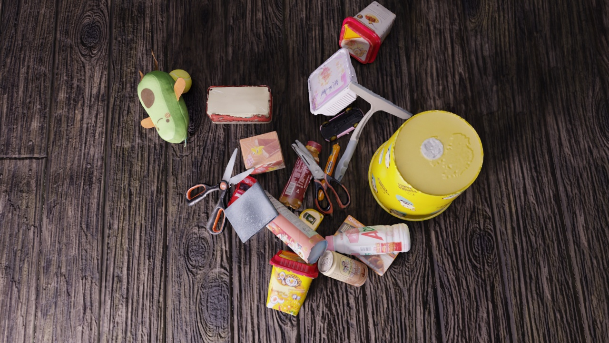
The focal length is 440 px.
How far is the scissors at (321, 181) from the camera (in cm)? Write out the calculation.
Edge pixels: (298, 140), (330, 214)
True size parallel to the image plane ≈ 20.0 cm
Apparent size = √((330 − 298)² + (214 − 140)²) = 81 px
Distance from the camera = focal length × true size ÷ apparent size = 440 × 20.0 ÷ 81 = 108.6 cm
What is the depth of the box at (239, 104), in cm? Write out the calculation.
Edge pixels: (206, 104), (272, 104)
True size parallel to the image plane ≈ 17.4 cm
Apparent size = 272 − 206 = 66 px
Distance from the camera = focal length × true size ÷ apparent size = 440 × 17.4 ÷ 66 = 116.0 cm
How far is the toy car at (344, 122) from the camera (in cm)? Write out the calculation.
Edge pixels: (322, 136), (362, 111)
True size parallel to the image plane ≈ 12.4 cm
Apparent size = √((362 − 322)² + (136 − 111)²) = 47 px
Distance from the camera = focal length × true size ÷ apparent size = 440 × 12.4 ÷ 47 = 116.1 cm
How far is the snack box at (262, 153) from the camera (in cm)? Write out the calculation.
Edge pixels: (243, 158), (281, 148)
True size parallel to the image plane ≈ 10.1 cm
Apparent size = √((281 − 243)² + (158 − 148)²) = 39 px
Distance from the camera = focal length × true size ÷ apparent size = 440 × 10.1 ÷ 39 = 113.9 cm
